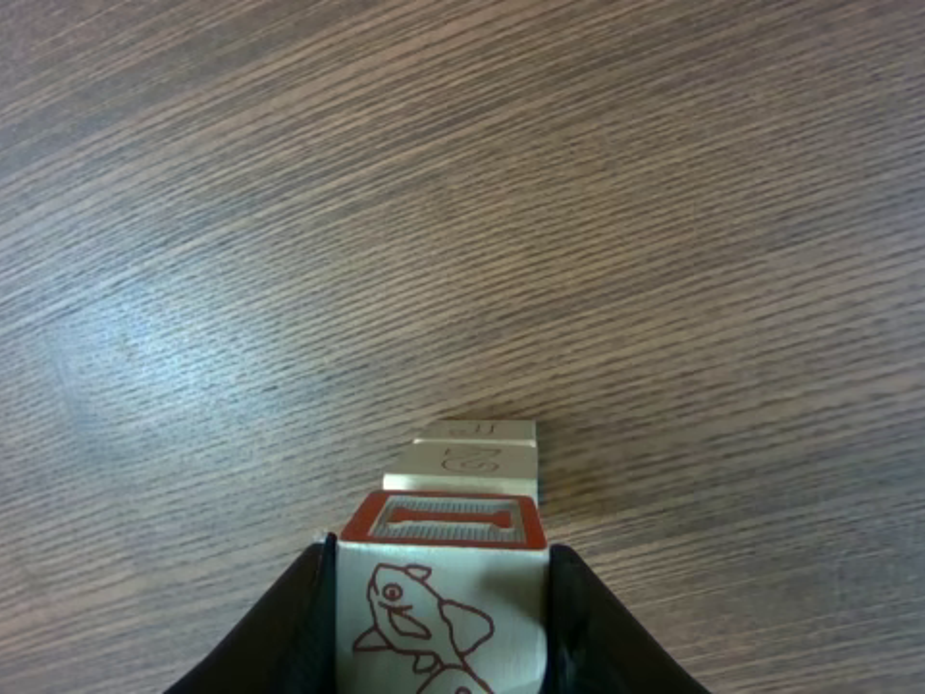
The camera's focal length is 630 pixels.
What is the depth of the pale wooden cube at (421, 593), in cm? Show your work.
Physical size ≈ 2.9 cm
Endpoints: (338, 592), (545, 596)
Apparent size = √((545 - 338)² + (596 - 592)²) = 207 px
Depth = focal length · physical size / apparent size = 630 · 2.9 / 207 = 8.8 cm
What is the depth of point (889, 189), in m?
0.16
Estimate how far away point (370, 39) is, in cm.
18.0
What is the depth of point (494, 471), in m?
0.12
